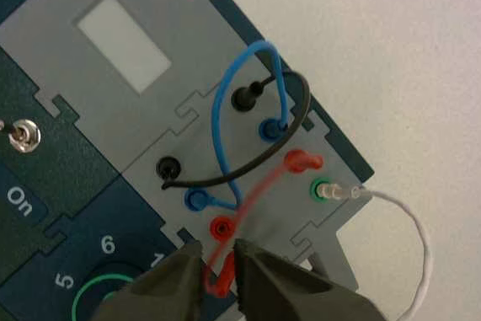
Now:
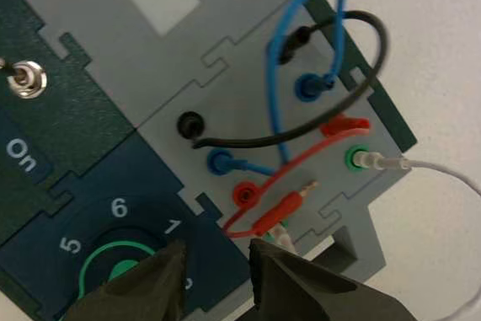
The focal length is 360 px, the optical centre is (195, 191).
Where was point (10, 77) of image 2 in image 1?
[10, 135]
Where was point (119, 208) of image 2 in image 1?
[107, 245]
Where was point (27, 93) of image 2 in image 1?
[24, 147]
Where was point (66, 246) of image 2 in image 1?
[61, 282]
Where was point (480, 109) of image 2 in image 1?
[443, 139]
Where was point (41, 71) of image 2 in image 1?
[36, 128]
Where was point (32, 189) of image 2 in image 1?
[29, 231]
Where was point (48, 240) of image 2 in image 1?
[44, 277]
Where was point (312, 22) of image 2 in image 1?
[268, 74]
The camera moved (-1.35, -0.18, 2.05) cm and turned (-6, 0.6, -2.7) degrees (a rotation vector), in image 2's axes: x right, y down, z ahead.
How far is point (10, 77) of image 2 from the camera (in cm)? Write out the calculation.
In image 1: (10, 135)
Lens distortion: small
Without the rotation = (10, 135) rotated by (6, -0.6, 2.7) degrees = (5, 86)
Disparity in y = 86 - 77 = 9 px, too small to triangulate
Depth by eye: about 16.1 cm
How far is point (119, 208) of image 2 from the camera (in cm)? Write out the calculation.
In image 1: (107, 245)
Lens distortion: small
Without the rotation = (107, 245) rotated by (6, -0.6, 2.7) degrees = (102, 203)
Disparity in x = 102 - 119 = -17 px
Pixels from centre = 102 - 195 = -93 px
Depth = (focal length * move right - pixels from centre * move ahead) / disparity = (360 * (-1.35) - (-93) * 2.05) / (-17) = (-486 - (-190.65)) / (-17) = -295.35 / (-17) = 17.4 cm
